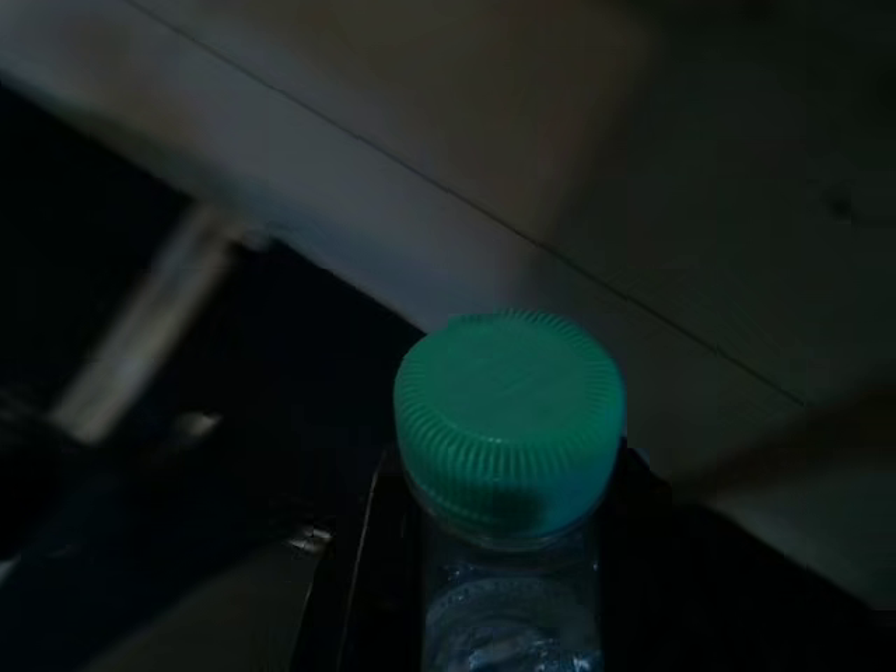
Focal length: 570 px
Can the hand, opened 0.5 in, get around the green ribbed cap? no
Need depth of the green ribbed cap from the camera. 2.6 in
